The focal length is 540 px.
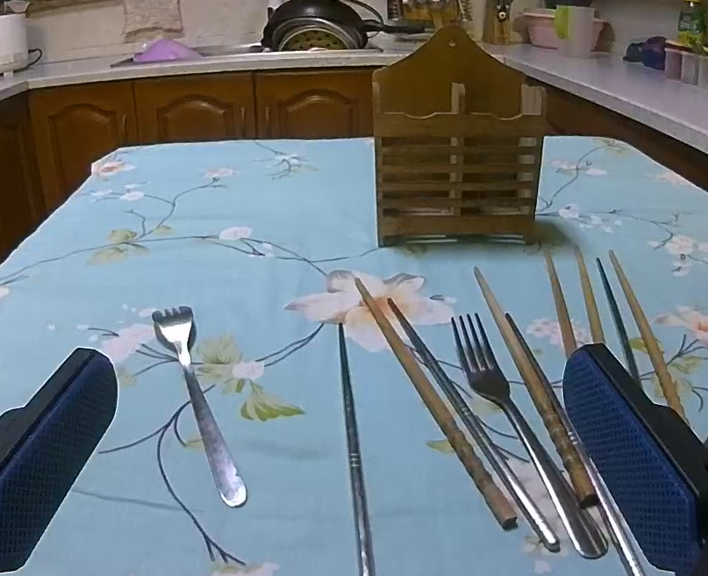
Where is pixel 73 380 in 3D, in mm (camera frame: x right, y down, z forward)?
(-52, 19, 91)

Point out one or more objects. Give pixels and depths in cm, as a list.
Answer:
- metal chopstick (359, 484): 24.9 cm
- larger fork (517, 418): 28.2 cm
- blue floral cloth (223, 251): 46.2 cm
- wooden slatted utensil holder (457, 161): 43.7 cm
- small fork (201, 405): 29.5 cm

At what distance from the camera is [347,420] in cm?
28.8

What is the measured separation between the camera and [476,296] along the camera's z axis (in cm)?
39.5

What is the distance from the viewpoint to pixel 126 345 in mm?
337

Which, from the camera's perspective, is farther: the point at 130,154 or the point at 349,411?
the point at 130,154

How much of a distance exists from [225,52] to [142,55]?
36.4 centimetres

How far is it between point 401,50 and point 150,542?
1510 millimetres

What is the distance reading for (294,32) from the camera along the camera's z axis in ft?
4.723

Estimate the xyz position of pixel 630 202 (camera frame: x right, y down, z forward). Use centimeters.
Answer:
(30.9, -8.5, 54.5)

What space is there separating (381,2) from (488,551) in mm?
1872

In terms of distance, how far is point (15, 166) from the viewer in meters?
1.317

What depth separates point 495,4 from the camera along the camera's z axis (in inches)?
65.25

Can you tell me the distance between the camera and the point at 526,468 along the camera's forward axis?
0.251 m

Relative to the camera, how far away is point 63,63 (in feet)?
5.442

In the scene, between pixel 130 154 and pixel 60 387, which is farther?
pixel 130 154

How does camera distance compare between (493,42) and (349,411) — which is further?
(493,42)

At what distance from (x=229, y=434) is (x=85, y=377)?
19.2 cm
